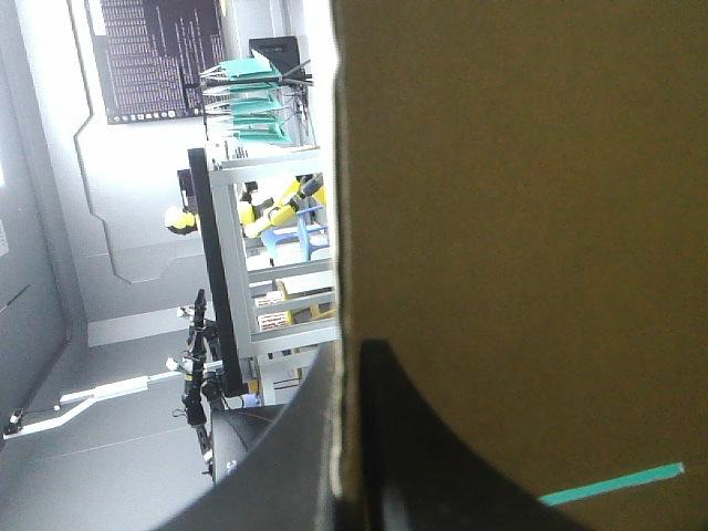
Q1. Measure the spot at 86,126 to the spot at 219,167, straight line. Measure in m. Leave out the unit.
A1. 3.6

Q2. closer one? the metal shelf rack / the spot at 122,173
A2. metal shelf rack

